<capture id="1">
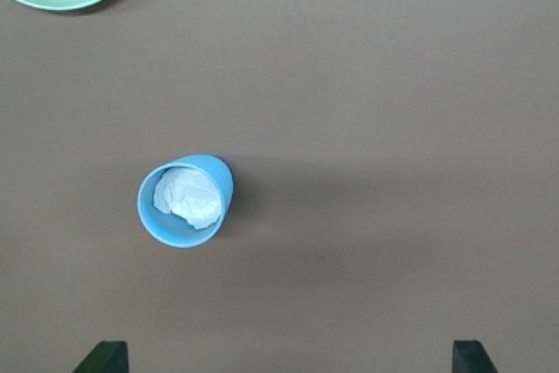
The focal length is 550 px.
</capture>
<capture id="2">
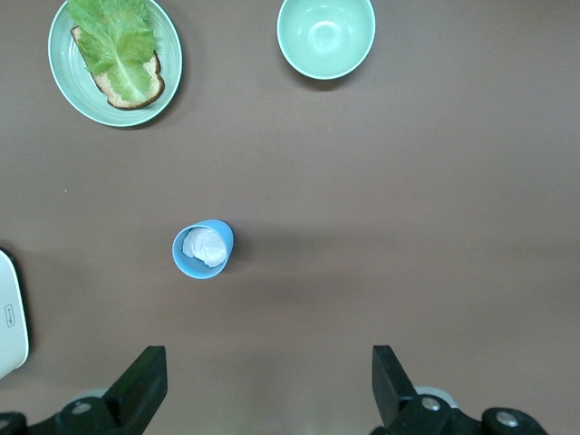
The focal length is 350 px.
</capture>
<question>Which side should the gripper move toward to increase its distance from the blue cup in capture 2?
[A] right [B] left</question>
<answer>A</answer>
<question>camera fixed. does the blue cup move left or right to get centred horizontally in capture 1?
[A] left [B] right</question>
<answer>B</answer>
